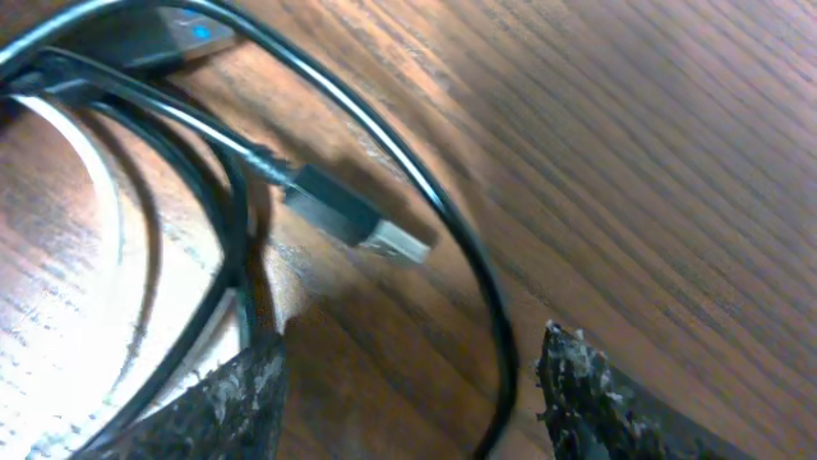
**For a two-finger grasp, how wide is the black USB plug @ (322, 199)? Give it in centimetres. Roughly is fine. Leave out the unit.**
1

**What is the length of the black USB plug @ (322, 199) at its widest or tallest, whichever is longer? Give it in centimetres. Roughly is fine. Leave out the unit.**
4

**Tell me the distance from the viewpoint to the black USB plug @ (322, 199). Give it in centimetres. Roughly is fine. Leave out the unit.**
9

